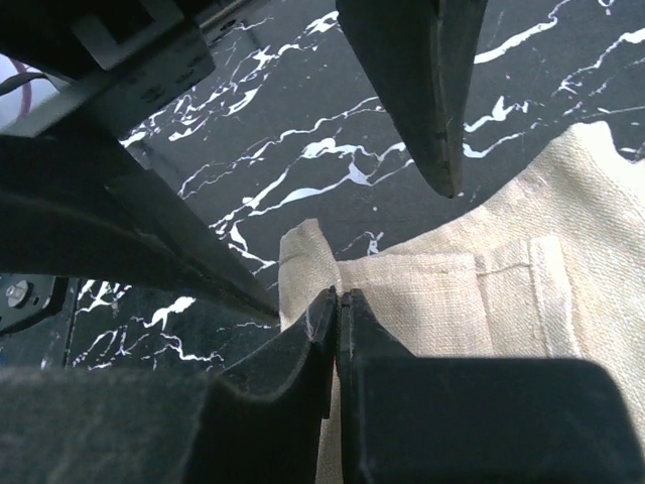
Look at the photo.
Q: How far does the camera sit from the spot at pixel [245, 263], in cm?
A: Depth: 22.9 centimeters.
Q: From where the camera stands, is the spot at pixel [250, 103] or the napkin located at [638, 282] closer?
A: I'd say the napkin located at [638, 282].
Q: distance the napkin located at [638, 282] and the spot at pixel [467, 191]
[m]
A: About 0.073 meters.
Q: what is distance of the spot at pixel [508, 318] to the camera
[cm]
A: About 14.3 centimeters from the camera.
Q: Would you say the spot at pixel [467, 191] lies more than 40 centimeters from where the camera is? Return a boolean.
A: False
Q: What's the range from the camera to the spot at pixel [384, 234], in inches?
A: Close to 7.6 inches.
